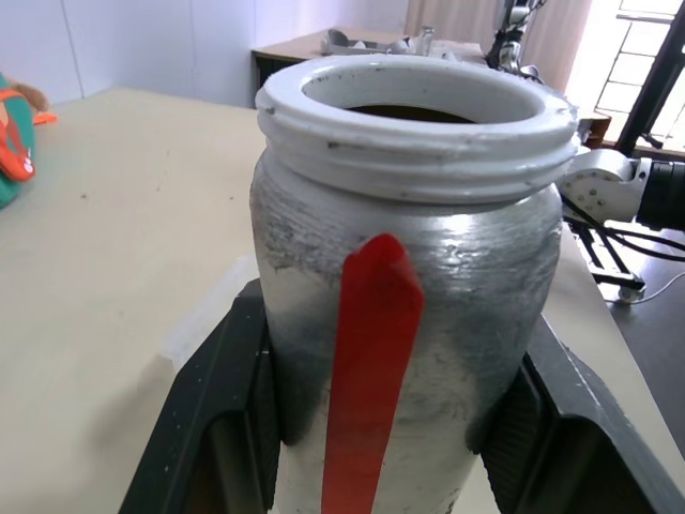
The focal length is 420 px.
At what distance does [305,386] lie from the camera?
2.52 inches

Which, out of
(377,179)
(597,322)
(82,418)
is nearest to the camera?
(377,179)

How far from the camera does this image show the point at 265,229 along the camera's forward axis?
60 mm

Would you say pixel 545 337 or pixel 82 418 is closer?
pixel 545 337

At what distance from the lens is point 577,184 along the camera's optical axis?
0.380 meters

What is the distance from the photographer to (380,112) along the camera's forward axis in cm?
7.1

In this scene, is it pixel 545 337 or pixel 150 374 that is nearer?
pixel 545 337

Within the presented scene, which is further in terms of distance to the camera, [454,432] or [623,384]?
[623,384]

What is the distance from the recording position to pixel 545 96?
0.063 metres

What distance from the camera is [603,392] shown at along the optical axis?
0.061 m

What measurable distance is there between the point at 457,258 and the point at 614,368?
0.302 meters

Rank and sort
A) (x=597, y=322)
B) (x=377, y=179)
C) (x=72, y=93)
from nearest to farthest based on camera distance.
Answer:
(x=377, y=179), (x=597, y=322), (x=72, y=93)

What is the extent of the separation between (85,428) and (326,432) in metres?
0.210

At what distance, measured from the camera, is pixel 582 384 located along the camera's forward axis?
0.062m

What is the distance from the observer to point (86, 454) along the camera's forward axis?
8.08 inches

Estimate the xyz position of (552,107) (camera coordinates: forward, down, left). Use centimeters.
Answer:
(6.1, -2.2, -3.1)

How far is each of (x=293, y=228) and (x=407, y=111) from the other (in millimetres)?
31

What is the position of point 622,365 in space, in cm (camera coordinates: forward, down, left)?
(29.1, 7.5, -19.6)

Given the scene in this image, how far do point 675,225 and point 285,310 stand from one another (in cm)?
43.9

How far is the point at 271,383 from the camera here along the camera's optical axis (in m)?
0.068

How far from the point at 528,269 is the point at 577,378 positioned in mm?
20

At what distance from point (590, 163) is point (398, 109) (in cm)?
37.4

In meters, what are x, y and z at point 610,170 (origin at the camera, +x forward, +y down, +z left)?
(0.366, -0.077, -0.236)
